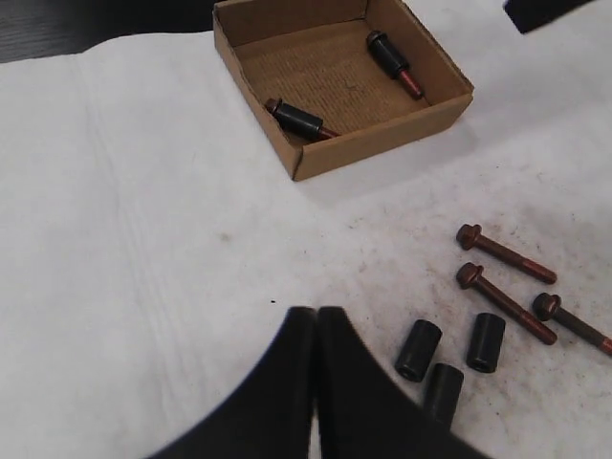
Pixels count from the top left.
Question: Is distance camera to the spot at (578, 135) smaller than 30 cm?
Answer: no

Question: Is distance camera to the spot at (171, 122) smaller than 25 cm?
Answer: no

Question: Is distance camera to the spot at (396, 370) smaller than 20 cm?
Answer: no

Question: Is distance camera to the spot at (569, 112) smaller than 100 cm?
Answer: yes

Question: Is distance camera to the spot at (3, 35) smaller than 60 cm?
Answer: yes

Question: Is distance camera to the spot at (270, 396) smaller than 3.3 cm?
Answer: no

